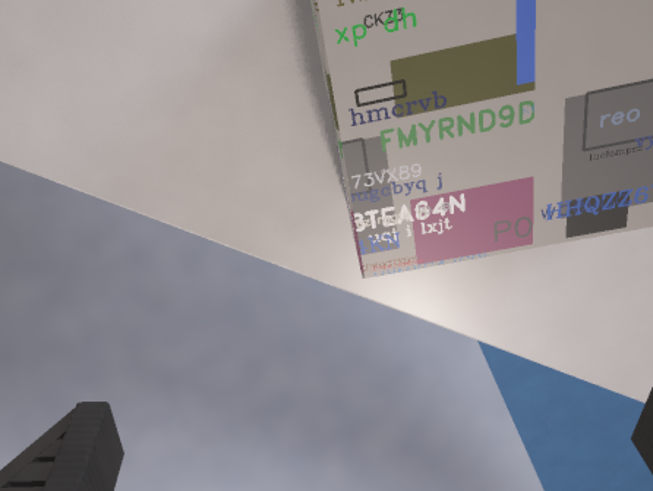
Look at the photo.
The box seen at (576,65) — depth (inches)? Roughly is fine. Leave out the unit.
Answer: 6
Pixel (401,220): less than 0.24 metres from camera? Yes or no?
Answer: yes
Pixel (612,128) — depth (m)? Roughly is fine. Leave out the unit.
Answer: 0.18
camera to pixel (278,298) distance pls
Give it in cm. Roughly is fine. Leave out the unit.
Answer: 66
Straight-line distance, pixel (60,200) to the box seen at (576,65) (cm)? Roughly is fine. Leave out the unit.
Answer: 58
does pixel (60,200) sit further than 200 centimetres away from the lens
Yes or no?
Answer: no
